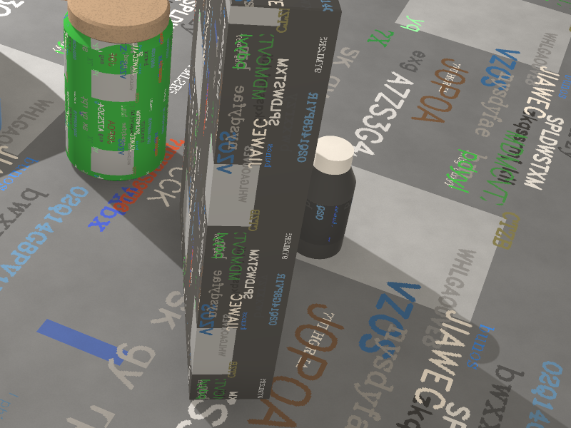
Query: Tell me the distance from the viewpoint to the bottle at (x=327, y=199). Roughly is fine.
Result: It's 0.75m away.
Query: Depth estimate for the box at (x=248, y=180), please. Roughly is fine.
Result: The camera is 0.55m from the box at (x=248, y=180).
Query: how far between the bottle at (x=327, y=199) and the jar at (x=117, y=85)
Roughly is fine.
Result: Around 0.18m, point to point.
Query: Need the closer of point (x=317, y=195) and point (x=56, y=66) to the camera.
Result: Point (x=317, y=195) is the nearer one.
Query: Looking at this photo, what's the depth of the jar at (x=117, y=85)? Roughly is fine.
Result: Its depth is about 0.76m.
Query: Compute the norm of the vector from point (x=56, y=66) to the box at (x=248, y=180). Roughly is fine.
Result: Roughly 0.45m.
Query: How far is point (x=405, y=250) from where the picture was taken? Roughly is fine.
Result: Its depth is about 0.81m.
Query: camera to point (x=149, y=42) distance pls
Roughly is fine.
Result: That's 0.75m.
